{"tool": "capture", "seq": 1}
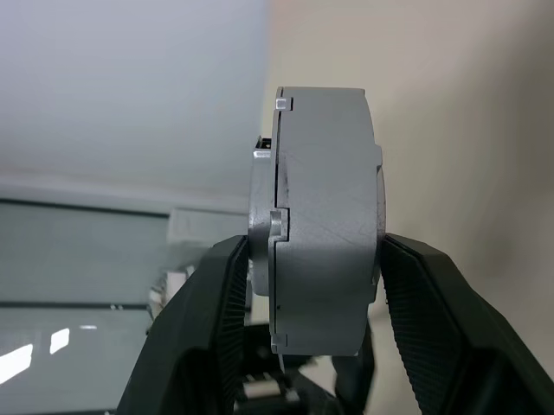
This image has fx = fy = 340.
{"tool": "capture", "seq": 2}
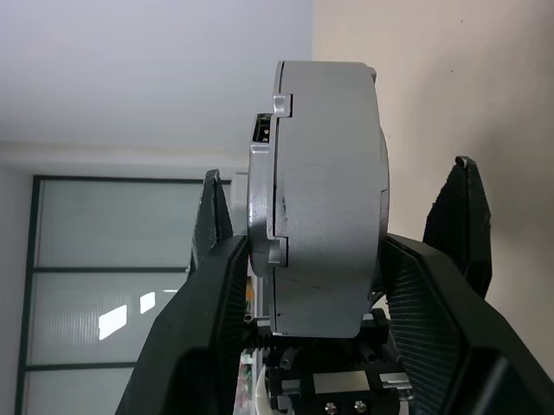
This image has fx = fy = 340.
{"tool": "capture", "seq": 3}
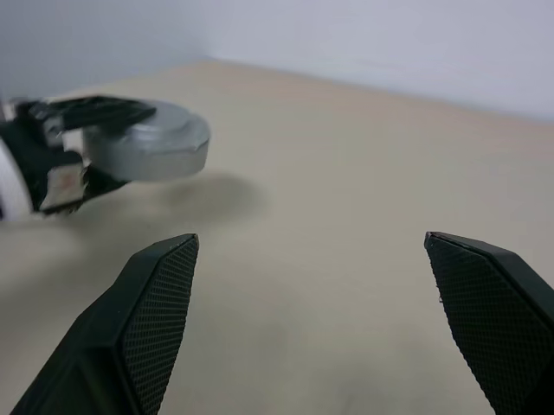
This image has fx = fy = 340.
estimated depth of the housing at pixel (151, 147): 217 mm
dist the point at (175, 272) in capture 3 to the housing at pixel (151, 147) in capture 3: 154 mm
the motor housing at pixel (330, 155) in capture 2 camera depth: 91 mm
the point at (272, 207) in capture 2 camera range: 89 mm
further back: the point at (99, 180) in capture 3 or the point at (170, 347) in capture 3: the point at (99, 180) in capture 3
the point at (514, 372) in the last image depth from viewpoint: 66 mm
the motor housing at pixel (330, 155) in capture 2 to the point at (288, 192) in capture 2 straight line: 15 mm
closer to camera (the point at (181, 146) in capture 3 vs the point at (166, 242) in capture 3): the point at (166, 242) in capture 3
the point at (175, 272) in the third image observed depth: 83 mm
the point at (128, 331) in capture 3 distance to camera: 59 mm
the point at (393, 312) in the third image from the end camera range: 89 mm
